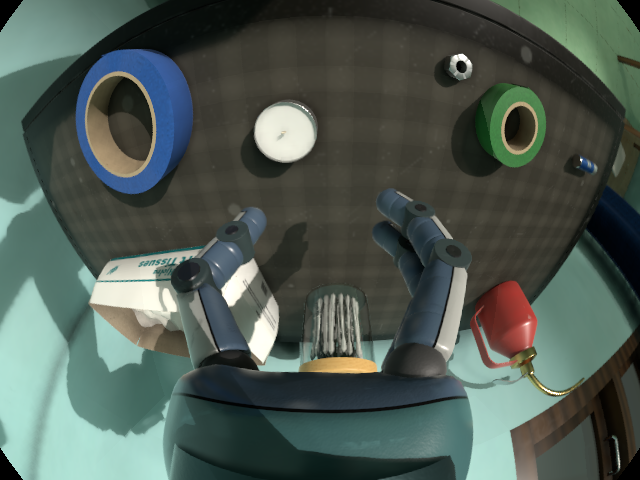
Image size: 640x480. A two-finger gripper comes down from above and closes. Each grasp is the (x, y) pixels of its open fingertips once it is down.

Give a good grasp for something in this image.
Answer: [[493, 170], [519, 72]]

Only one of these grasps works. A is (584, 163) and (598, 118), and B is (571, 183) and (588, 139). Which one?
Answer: B

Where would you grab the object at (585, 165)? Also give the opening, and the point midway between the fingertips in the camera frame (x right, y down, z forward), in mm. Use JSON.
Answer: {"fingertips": [[577, 177], [587, 149]], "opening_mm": 36, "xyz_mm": [282, -82, 118]}

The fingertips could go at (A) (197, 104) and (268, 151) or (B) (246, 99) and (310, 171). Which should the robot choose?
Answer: B

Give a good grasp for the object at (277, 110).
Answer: [[248, 105], [325, 154]]

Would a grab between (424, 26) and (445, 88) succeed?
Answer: No

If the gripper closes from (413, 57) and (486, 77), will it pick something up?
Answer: No

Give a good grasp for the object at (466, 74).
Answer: [[451, 37], [458, 94]]

